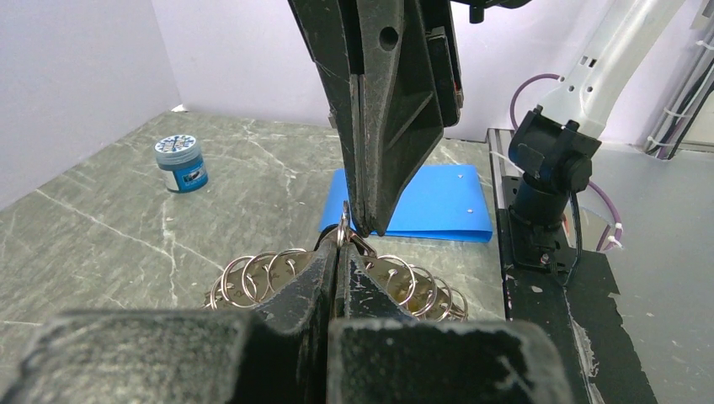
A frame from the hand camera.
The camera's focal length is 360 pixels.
[request] Is it point (425, 385) or point (683, 204) that's farther from the camera? Reply in plain English.
[reply] Out of point (425, 385) and point (683, 204), the one further from the camera is point (683, 204).
[request] Estimate depth: point (497, 46). In metres, please. Reply in plain English.
[reply] The camera sees point (497, 46) at a depth of 0.647 meters.
[request] Is point (366, 143) further back in the scene than point (174, 120)? (Y/N)
[reply] N.
[request] Which has the lower depth value, point (178, 199) or point (171, 27)? Reply in plain English.
[reply] Of point (171, 27) and point (178, 199), the one nearer the lens is point (178, 199).
[request] What's the as-the-crow-flies distance from point (683, 204) to point (366, 143) (metres)? Reply in plain English.
[reply] Going straight from point (683, 204) to point (366, 143) covers 0.618 meters.
[request] what is distance between point (497, 46) and point (425, 385)
In metres, please. Reply in plain English.
[reply] A string stretched from point (497, 46) to point (425, 385) would measure 0.728 meters.
